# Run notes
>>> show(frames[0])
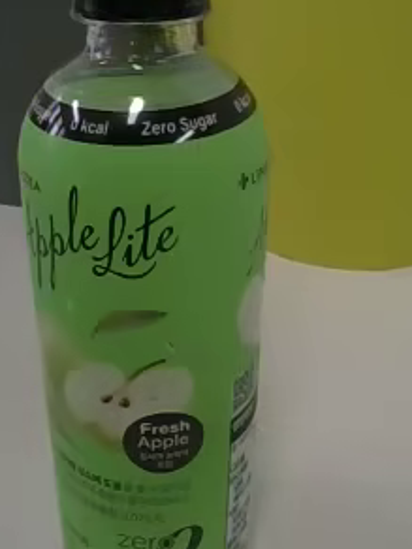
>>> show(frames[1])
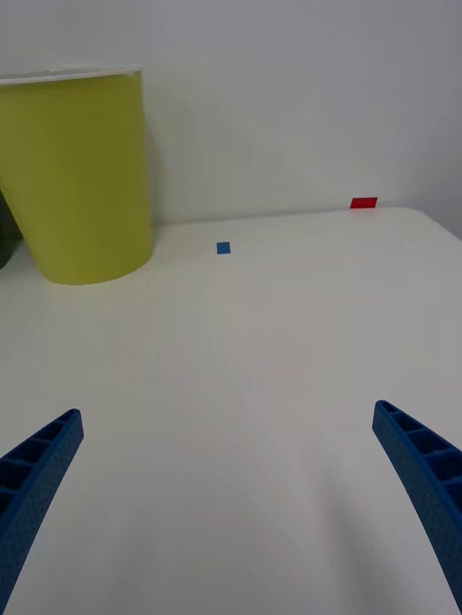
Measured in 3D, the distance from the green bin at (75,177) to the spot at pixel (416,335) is 38.5 centimeters.
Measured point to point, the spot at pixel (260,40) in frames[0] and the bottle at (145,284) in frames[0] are 22.4 centimeters apart.
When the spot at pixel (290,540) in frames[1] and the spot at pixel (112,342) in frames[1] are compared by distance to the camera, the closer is the spot at pixel (290,540) in frames[1].
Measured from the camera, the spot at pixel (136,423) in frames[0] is 19.5 centimeters away.
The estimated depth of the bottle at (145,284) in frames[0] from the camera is 17.2 centimeters.
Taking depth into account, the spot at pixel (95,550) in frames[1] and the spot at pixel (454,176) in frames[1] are 72.2 centimeters apart.
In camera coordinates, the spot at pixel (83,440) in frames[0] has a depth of 20.3 centimeters.
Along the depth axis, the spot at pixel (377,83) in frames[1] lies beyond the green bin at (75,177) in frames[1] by 14.8 centimeters.
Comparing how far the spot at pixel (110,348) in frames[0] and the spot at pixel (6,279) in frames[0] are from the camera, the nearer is the spot at pixel (110,348) in frames[0].
